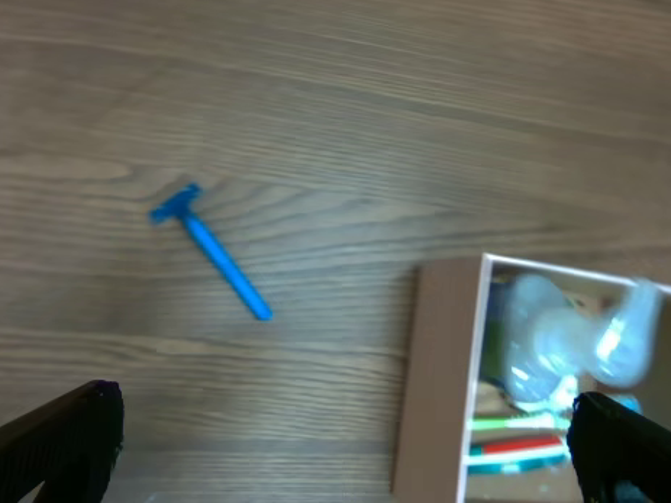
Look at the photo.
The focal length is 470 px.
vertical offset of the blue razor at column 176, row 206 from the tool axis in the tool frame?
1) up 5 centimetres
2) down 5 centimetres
2
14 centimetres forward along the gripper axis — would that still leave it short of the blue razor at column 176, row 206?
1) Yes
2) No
1
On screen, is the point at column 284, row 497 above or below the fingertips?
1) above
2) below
2
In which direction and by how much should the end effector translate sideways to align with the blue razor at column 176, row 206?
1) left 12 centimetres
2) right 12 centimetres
1
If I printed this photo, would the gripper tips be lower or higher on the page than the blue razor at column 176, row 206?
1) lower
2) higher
1
